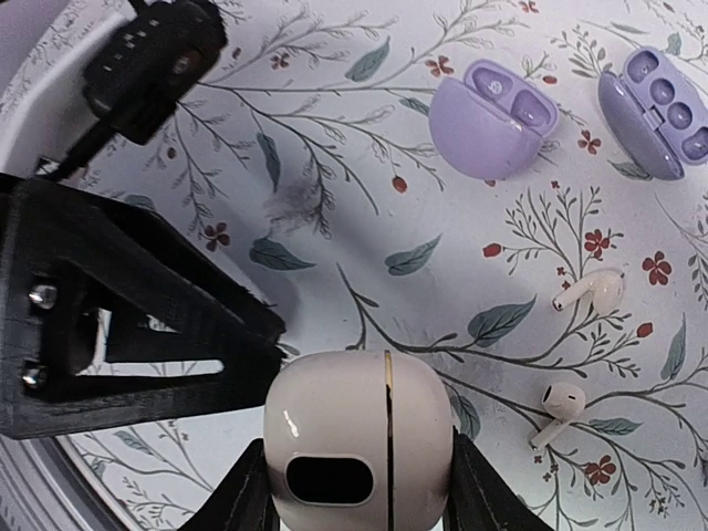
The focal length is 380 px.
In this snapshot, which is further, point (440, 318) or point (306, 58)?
point (306, 58)

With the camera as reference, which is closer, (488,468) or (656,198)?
(488,468)

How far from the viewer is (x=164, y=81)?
110 millimetres

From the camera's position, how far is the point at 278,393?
0.274 feet

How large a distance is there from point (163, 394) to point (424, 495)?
0.227ft

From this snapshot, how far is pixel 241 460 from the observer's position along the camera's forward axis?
7.9cm

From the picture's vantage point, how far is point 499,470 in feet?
0.448

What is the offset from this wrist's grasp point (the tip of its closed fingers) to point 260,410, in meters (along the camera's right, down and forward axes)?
(-0.044, 0.014, 0.065)

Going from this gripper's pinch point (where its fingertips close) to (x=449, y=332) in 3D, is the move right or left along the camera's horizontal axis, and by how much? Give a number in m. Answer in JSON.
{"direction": "right", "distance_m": 0.037}

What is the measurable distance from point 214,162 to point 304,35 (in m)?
0.089

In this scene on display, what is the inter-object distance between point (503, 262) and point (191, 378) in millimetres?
126

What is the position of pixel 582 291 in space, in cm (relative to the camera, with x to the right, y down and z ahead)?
(9.5, 1.2, 13.9)

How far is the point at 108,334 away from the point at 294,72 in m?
0.159

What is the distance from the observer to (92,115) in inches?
4.04

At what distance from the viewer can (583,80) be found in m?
0.156

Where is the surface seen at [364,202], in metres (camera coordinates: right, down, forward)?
(0.004, -0.027, 0.165)

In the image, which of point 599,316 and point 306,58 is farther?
point 306,58

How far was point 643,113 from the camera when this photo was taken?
13.7 centimetres

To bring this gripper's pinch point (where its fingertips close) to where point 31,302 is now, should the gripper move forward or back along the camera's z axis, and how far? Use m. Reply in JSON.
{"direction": "back", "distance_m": 0.027}

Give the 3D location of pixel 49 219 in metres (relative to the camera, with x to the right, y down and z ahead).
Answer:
(-0.068, -0.010, 0.064)

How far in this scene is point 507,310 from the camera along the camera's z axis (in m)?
0.147

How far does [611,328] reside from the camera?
0.451 ft

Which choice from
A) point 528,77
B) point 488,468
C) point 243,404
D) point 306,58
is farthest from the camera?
point 306,58

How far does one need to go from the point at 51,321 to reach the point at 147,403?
0.032 metres

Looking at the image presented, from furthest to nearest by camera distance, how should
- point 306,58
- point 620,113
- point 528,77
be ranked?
1. point 306,58
2. point 528,77
3. point 620,113

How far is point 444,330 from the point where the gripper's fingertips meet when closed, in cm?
7.2

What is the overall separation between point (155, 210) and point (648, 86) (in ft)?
0.859
